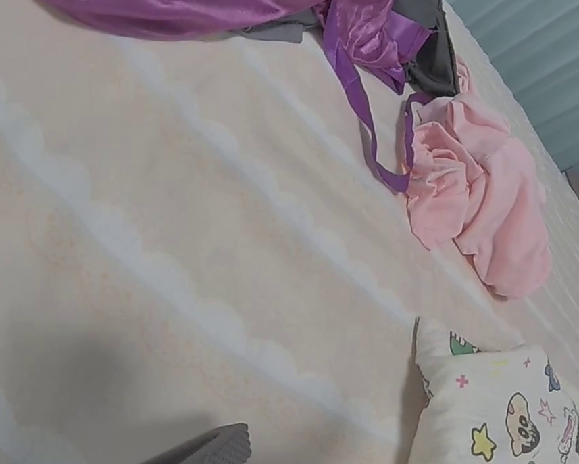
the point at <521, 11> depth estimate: 1026 mm
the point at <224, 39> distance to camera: 226 mm
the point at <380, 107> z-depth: 314 mm
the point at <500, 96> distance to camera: 799 mm
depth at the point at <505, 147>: 283 mm
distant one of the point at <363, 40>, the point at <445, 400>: The point at <363, 40>
